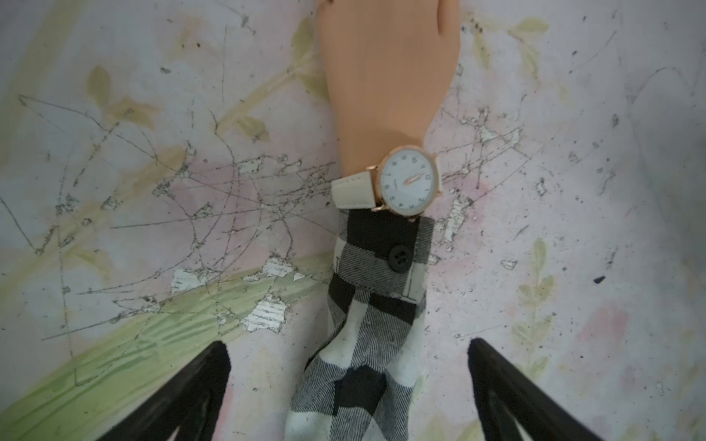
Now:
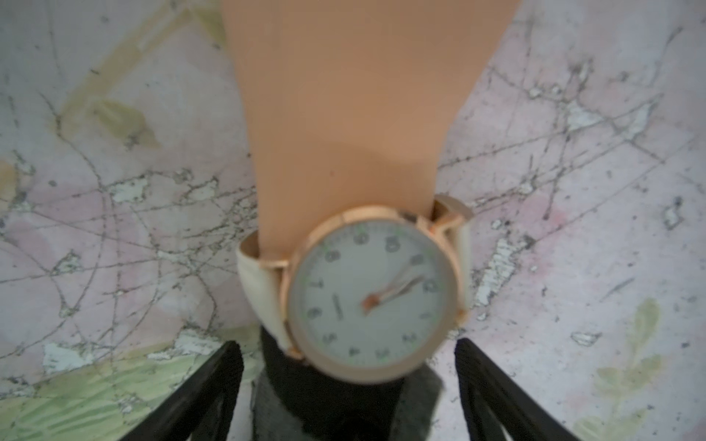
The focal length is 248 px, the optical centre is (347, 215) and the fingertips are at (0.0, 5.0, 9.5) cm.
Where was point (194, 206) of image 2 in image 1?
[286, 176]
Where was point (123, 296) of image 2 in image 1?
[235, 234]
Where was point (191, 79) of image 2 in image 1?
[292, 107]
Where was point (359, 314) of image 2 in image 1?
[403, 187]
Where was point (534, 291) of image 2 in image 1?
[476, 233]
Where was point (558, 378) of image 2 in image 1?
[497, 293]
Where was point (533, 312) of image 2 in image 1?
[477, 246]
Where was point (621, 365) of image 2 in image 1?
[532, 283]
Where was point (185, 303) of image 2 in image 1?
[273, 239]
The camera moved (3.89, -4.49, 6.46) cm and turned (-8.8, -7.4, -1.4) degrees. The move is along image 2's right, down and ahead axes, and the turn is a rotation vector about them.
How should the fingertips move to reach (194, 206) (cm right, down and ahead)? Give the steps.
Same point in image 1: (286, 176)
Lens distortion: small
With the camera's turn undone = (286, 176) rotated by (8.8, 7.4, 1.4) degrees = (319, 136)
Parallax in x = 319 − 194 = 125 px
Pixels from centre = 319 − 347 = -28 px
Depth = (focal length × move right − pixels from centre × move ahead) / parallax = (248 × 3.89 − (-28) × 6.46) / 125 = (964.72 − (-180.88)) / 125 = 1145.6 / 125 = 9.2 cm
Right of the camera = (x − centre x) × depth / focal length = (194 − 347) × 9.2 / 248 = -5.7 cm
Down from the camera = (y − centre y) × depth / focal length = (206 − 215) × 9.2 / 248 = -0.3 cm
Offset = (right, down, depth) − fingertips = (-5.7, -0.3, 9.2) − (0.0, 5.0, 9.5) = (-5.7, -5.3, -0.3) cm
Is that point where the fingertips would close? no
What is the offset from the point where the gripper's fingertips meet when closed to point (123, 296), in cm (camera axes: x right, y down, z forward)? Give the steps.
Same point in image 1: (235, 234)
Lens distortion: small
With the camera's turn undone = (235, 234) rotated by (8.8, 7.4, 1.4) degrees = (272, 194)
Parallax in x = 272 − 123 = 149 px
Pixels from centre = 272 − 347 = -75 px
Depth = (focal length × move right − pixels from centre × move ahead) / parallax = (248 × 3.89 − (-75) × 6.46) / 149 = (964.72 − (-484.5)) / 149 = 1449.22 / 149 = 9.7 cm
Right of the camera ≈ -8.8 cm
Down from the camera ≈ 3.0 cm
Offset = (right, down, depth) − fingertips = (-8.8, 3.0, 9.7) − (0.0, 5.0, 9.5) = (-8.8, -2.0, 0.2) cm
Is that point where the fingertips would close? no
